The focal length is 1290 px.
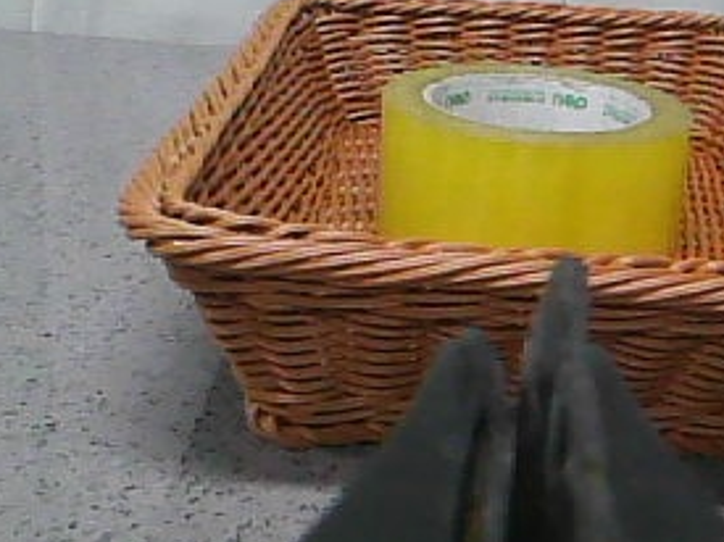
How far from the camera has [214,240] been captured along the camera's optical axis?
30.2cm

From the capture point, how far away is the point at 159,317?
0.427 meters

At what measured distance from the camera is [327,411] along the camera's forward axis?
34.3cm

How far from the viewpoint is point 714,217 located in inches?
20.00

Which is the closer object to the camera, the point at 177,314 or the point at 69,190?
the point at 177,314

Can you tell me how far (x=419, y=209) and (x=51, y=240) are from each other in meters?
0.141

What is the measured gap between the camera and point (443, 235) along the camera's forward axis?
42.4 centimetres

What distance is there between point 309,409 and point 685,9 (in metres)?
0.509

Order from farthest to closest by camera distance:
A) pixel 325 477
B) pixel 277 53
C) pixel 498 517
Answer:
1. pixel 277 53
2. pixel 325 477
3. pixel 498 517

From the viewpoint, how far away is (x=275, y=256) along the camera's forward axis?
29.9 centimetres

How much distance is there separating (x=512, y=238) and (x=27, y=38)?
0.476 metres

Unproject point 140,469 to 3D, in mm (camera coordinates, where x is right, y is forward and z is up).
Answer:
(-54, 341, -49)

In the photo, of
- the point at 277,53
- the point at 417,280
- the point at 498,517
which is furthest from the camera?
the point at 277,53

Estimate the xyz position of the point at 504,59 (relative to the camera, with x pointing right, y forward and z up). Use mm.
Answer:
(67, 608, 101)

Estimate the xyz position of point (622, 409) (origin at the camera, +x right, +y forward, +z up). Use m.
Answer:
(0.020, 0.100, -0.011)

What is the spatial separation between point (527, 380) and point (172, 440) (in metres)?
0.245

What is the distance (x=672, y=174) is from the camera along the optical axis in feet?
1.408

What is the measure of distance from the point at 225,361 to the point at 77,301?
6.5 centimetres

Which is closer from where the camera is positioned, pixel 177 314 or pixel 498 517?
pixel 498 517

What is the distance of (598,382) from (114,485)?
24.7cm

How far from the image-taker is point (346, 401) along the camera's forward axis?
1.112 ft

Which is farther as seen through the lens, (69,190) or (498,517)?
(69,190)

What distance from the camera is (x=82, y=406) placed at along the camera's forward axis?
0.371 metres
